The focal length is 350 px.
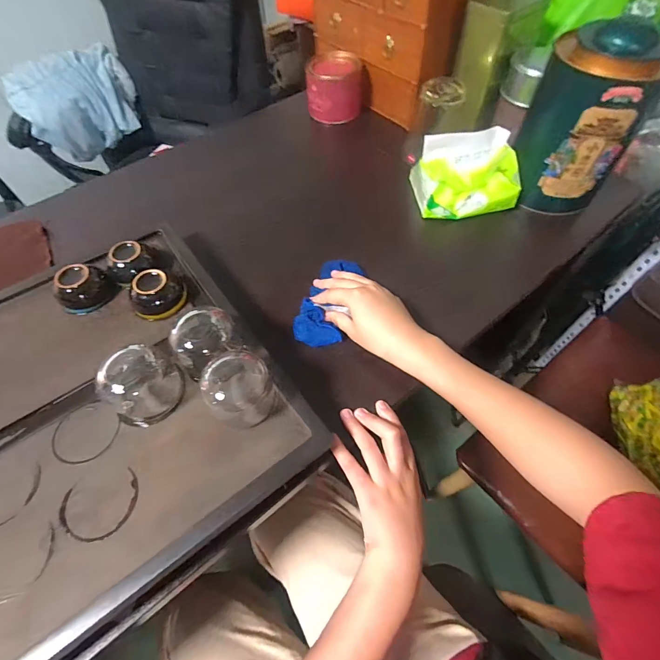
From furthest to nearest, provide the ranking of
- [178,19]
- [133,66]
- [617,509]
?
[133,66] → [178,19] → [617,509]

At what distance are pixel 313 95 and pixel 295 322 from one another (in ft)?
1.46

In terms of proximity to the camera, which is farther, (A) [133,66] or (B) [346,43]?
(A) [133,66]

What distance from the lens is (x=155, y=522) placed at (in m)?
0.28

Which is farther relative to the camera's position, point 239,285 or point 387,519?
point 239,285

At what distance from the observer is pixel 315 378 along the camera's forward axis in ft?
1.31

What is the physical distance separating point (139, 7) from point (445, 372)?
47.78 inches

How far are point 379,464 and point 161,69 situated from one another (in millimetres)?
1236

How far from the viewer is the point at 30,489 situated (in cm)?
29.6

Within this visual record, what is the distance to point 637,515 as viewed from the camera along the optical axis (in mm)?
257

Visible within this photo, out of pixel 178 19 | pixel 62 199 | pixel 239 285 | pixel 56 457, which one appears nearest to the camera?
pixel 56 457

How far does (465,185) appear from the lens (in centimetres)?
48.9

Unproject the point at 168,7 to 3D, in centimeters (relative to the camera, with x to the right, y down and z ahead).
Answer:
(-41.4, -82.6, 90.6)

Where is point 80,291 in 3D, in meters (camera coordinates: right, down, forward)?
(-0.272, -0.042, 0.386)

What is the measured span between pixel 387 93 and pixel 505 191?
284mm

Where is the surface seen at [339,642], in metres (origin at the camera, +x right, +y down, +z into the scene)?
(0.007, 0.248, 0.281)

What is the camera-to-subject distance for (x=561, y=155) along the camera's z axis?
0.44 m

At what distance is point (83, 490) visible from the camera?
29.6 cm

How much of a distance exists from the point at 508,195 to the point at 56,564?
2.053 feet

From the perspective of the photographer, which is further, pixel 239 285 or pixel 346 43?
pixel 346 43

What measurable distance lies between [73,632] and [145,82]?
1295 mm

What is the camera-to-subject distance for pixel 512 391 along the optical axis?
1.065 feet

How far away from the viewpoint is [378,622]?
0.938 feet
